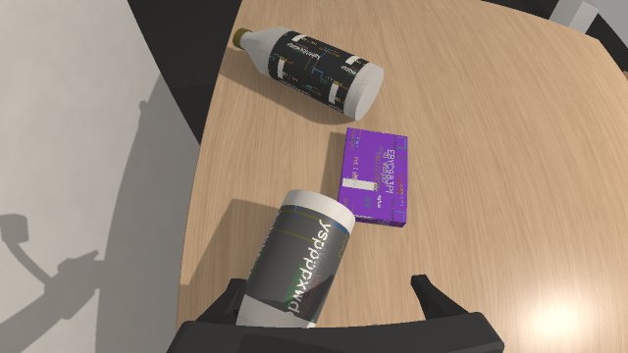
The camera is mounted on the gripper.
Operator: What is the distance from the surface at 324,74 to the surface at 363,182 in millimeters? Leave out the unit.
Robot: 126
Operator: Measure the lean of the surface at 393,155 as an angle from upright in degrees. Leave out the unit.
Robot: 90
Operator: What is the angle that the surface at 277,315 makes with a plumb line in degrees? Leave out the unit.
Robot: 81
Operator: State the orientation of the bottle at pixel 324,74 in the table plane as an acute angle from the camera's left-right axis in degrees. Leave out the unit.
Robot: 35
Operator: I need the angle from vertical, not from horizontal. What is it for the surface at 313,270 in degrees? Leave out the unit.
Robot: 60
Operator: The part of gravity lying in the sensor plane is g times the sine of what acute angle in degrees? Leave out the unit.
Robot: 28
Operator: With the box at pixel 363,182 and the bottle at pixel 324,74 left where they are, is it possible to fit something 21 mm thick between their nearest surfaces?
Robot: no
